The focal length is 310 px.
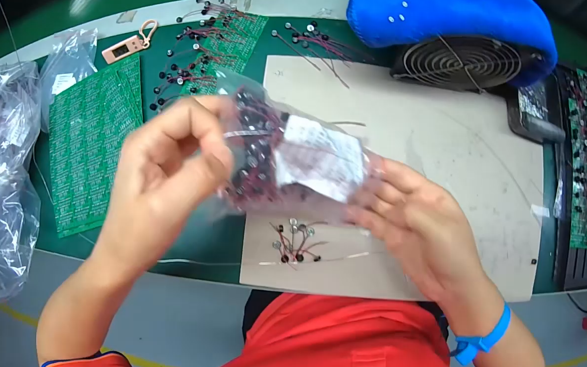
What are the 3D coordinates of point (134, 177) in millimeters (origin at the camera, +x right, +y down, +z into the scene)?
(-81, -5, 142)

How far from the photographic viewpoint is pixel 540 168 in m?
0.285

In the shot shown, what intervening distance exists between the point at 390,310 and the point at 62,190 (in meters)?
0.436

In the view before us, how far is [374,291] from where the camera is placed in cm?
27.7

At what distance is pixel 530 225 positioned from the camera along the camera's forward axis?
278mm

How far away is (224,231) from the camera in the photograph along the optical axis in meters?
0.312

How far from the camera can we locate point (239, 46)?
0.310m

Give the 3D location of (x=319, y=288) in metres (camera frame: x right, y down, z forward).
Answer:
(0.025, 0.099, 0.279)

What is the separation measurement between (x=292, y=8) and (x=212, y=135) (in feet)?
0.778

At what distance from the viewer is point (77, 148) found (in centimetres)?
30.0

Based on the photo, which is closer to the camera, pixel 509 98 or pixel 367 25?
pixel 367 25

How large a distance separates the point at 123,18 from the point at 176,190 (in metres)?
0.352

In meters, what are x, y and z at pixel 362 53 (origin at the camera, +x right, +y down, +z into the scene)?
(0.074, -0.141, 0.303)

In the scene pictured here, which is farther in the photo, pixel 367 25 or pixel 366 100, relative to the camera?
pixel 366 100

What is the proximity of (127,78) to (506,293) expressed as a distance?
0.503 metres

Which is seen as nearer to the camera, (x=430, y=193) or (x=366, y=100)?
(x=430, y=193)

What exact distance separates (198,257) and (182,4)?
0.310 metres

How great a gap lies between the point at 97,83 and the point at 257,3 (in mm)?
217

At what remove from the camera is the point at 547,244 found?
0.275m

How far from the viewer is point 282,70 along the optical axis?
303 millimetres

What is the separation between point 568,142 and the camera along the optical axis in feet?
0.902
